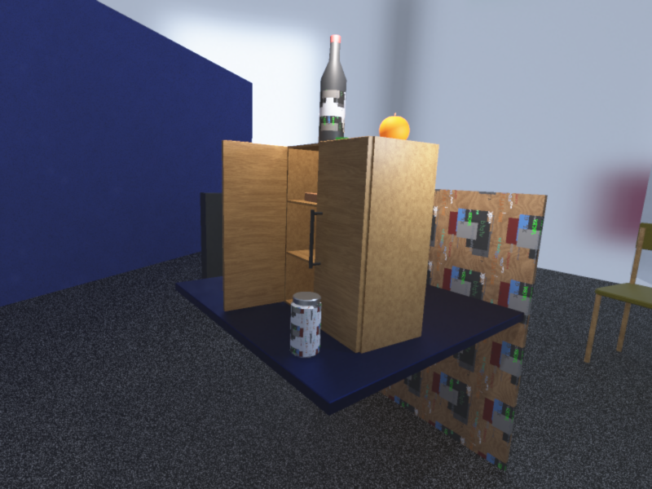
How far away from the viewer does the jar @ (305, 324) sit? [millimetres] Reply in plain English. 838 mm from the camera.
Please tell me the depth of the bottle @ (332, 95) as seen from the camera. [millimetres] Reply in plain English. Maybe 1021 mm.
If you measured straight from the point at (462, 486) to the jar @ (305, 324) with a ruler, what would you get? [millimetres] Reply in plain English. The distance is about 942 mm.
